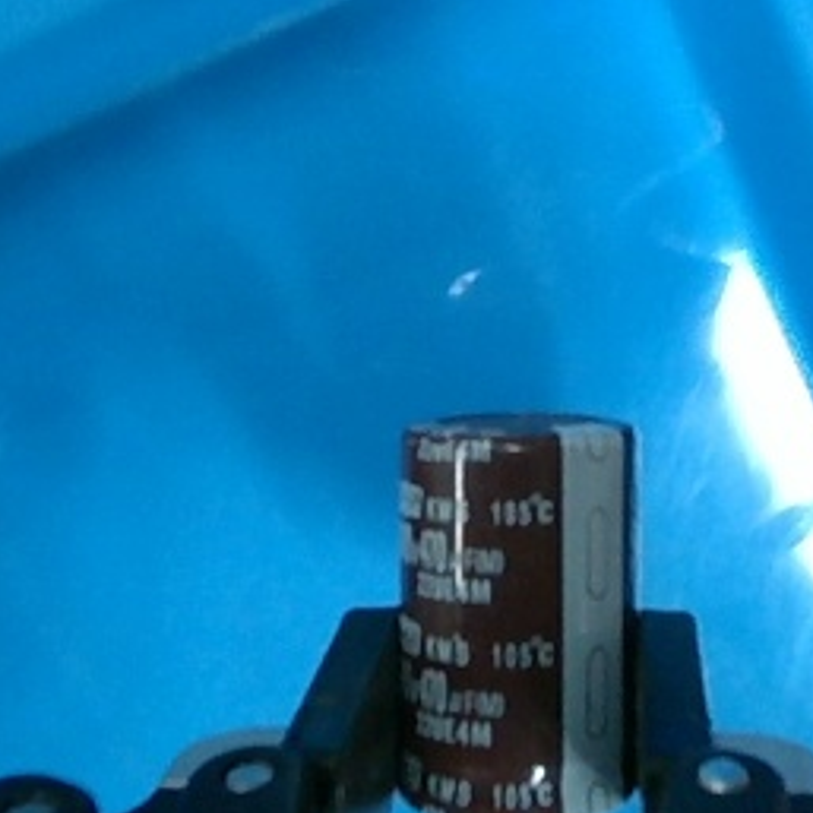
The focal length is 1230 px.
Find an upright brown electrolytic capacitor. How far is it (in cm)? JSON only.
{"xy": [514, 615], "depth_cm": 14.2}
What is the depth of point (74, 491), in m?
0.187
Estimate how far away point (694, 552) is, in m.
0.197
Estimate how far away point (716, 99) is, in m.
0.180
